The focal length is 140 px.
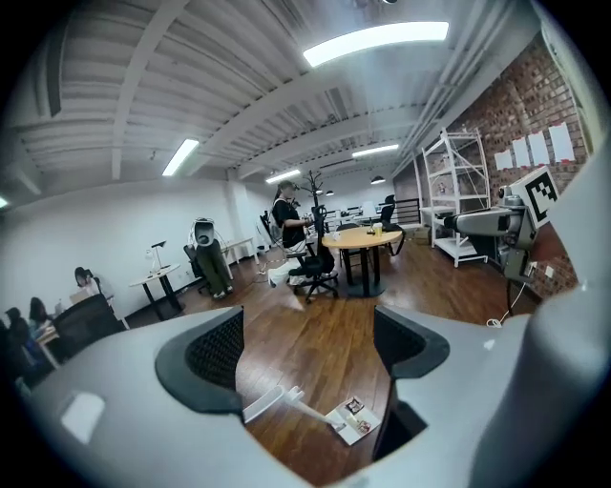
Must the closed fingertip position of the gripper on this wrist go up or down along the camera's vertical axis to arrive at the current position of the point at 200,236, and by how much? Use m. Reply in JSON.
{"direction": "up", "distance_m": 0.097}

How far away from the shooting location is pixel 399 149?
3.612 meters

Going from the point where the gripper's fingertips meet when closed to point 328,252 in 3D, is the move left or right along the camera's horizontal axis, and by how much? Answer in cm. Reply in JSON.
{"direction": "right", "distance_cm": 25.9}

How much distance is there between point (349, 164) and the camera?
4.545 meters

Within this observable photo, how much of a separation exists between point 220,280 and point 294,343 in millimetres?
1630

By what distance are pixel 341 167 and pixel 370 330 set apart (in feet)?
16.245

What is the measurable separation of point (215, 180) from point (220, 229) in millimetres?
1384

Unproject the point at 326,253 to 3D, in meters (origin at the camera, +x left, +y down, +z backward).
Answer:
(-0.236, 0.159, -1.699)

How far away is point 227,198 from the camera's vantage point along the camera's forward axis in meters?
3.853

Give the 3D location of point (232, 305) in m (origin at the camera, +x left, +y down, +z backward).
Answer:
(1.099, 0.971, -1.874)

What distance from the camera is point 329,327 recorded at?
4.116 feet

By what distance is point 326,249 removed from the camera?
5.572 ft

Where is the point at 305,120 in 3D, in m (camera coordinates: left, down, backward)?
(0.024, -2.358, -2.361)

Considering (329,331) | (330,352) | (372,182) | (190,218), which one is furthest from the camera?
(372,182)

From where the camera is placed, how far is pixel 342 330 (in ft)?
3.886

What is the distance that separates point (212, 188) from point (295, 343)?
408.6 cm

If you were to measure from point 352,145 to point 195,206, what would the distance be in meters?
4.712

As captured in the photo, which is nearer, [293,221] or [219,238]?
[293,221]

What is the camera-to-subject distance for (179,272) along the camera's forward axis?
2502mm

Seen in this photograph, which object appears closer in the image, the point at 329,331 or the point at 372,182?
the point at 329,331

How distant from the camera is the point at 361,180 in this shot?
462.6 centimetres

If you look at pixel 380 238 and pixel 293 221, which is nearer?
pixel 380 238

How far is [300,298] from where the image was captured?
1823mm

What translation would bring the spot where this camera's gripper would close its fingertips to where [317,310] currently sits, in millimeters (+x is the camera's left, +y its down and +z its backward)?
(-109, 755, -1435)

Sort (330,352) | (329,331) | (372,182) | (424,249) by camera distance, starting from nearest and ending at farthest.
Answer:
(330,352) < (329,331) < (424,249) < (372,182)

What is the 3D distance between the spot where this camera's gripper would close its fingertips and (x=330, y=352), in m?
1.231

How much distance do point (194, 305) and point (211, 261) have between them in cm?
85.9
